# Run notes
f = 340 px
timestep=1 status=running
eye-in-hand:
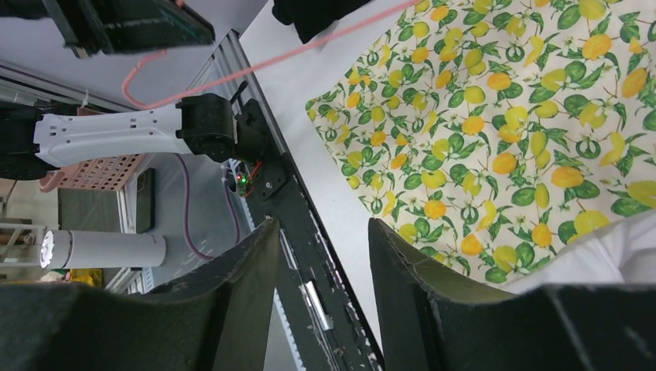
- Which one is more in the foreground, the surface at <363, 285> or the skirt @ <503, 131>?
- the skirt @ <503, 131>
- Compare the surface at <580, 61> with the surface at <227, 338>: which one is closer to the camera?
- the surface at <227, 338>
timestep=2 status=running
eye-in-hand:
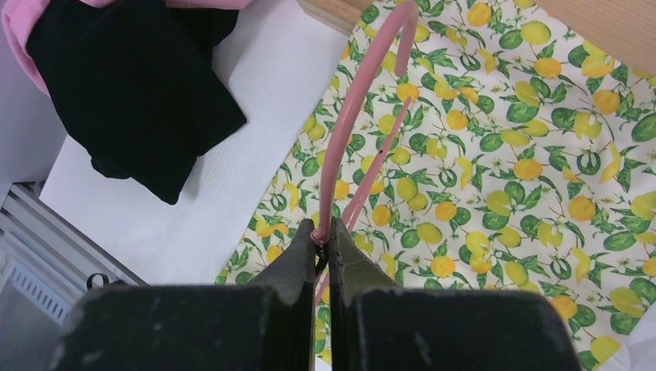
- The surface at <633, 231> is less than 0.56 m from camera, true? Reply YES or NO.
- YES
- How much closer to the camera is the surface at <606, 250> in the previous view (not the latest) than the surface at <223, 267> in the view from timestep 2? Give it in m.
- 0.141 m
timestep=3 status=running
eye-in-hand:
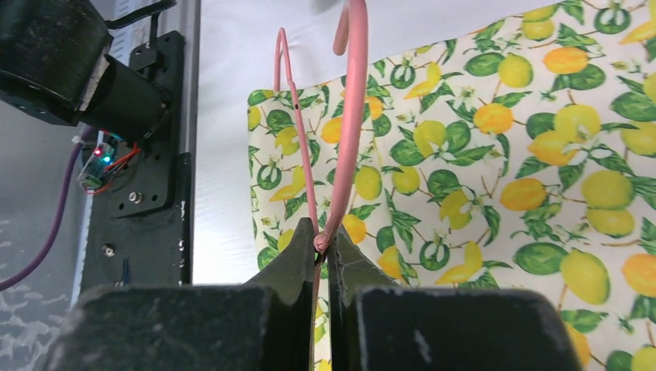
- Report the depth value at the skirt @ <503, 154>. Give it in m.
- 0.206 m
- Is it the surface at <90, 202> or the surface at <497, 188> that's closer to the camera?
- the surface at <497, 188>
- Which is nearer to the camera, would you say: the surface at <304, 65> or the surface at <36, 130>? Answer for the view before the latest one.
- the surface at <304, 65>
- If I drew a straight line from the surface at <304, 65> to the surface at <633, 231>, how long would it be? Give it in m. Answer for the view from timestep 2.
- 0.342 m
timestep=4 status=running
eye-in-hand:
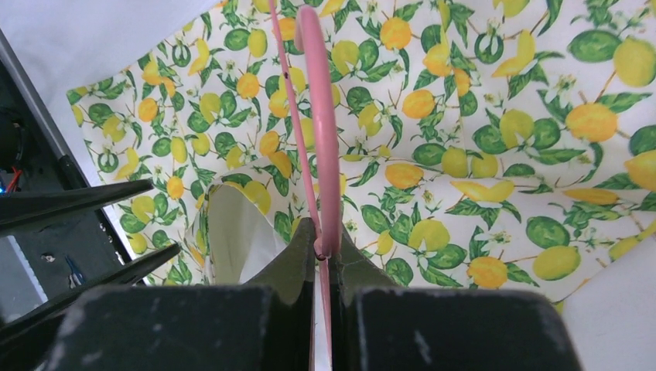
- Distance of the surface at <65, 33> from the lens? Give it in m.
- 0.334 m
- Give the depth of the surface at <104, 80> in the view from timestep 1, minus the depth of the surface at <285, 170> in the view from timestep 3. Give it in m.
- 0.459 m
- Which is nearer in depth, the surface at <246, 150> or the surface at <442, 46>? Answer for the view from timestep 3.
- the surface at <442, 46>
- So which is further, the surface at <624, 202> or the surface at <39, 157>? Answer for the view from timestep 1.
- the surface at <39, 157>
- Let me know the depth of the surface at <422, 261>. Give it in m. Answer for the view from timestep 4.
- 0.254 m
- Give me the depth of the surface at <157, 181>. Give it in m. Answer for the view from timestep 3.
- 0.300 m
